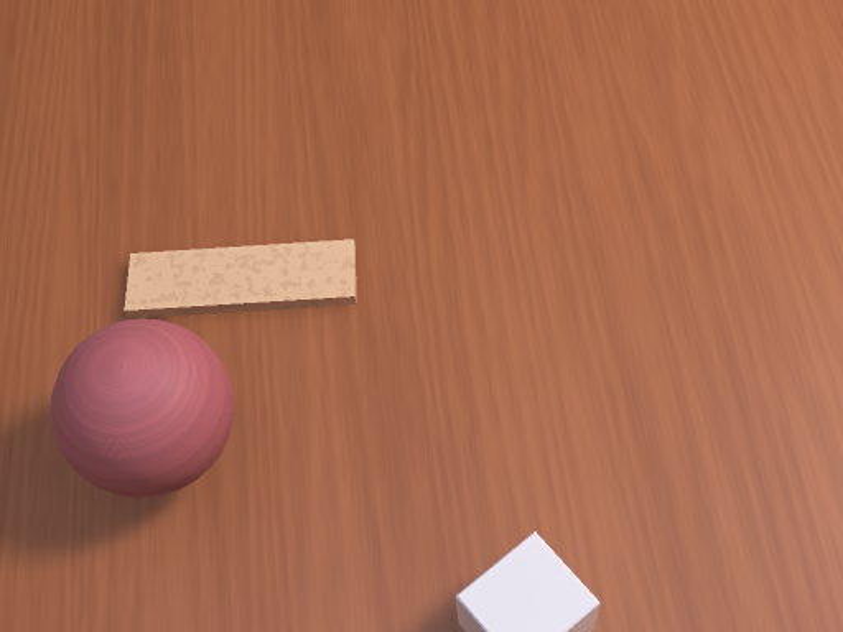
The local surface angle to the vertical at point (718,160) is 90°.
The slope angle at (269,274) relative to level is 0°.
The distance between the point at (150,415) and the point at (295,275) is 11cm.
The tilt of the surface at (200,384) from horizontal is 52°.
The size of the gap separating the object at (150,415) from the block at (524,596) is 10cm.
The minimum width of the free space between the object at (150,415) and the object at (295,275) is 3cm.
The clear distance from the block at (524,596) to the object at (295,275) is 13cm.
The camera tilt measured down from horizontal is 59°.
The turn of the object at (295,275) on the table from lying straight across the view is 2°.
